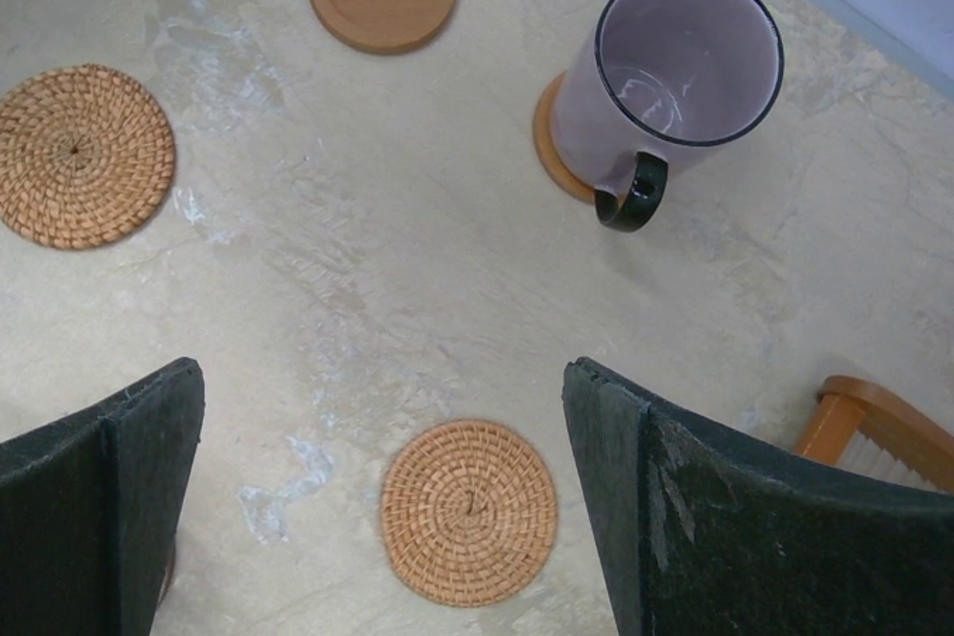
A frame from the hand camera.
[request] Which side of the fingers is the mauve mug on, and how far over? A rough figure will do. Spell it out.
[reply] Right by six inches.
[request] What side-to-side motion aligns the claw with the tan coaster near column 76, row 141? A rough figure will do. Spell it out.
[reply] Left by seven inches.
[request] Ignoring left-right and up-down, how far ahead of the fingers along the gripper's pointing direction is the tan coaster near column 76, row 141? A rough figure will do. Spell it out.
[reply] Eight inches.
